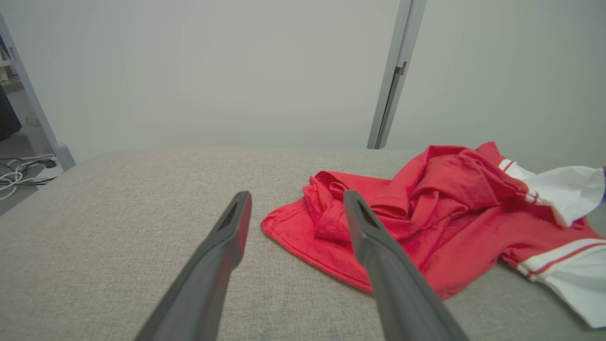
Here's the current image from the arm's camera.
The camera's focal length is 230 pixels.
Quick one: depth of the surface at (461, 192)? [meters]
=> 0.243 meters or so.
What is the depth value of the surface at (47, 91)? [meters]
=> Its depth is about 0.607 meters.
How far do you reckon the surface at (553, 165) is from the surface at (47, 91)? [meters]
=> Roughly 1.241 meters.
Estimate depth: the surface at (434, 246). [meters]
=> Around 0.213 meters.
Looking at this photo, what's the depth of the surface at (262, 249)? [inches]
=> Approximately 8.7 inches.
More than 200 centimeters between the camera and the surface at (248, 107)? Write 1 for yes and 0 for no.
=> 0
